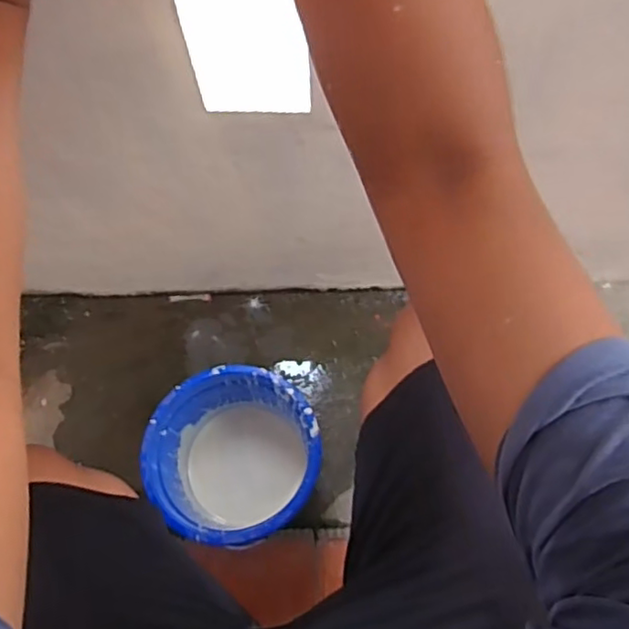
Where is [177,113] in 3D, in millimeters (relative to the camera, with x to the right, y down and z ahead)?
(-133, -196, 601)

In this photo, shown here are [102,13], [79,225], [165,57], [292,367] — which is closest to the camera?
[102,13]

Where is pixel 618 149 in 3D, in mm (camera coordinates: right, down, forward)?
(328, -178, 665)

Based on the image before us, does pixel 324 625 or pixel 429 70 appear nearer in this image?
pixel 429 70

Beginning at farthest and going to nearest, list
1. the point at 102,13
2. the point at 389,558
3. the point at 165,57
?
the point at 389,558, the point at 165,57, the point at 102,13

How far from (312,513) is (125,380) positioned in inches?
14.60

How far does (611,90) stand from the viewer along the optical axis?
58.6 centimetres

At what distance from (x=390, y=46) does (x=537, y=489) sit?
0.204m

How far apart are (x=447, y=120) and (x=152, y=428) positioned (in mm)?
634

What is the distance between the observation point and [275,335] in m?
1.053

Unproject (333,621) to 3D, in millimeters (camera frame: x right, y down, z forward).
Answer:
(17, 275, 553)

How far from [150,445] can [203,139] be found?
1.315ft

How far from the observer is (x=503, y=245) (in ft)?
0.903

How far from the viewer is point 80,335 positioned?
3.382 ft

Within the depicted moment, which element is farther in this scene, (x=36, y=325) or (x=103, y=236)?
(x=36, y=325)

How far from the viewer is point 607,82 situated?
57.7 centimetres

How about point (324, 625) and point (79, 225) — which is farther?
point (79, 225)

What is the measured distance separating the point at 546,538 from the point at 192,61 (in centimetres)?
47.0

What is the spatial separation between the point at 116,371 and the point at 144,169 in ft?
1.423

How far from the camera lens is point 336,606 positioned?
57.1cm

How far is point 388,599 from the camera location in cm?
54.7

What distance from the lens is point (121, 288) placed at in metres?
1.030

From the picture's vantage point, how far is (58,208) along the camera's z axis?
770mm
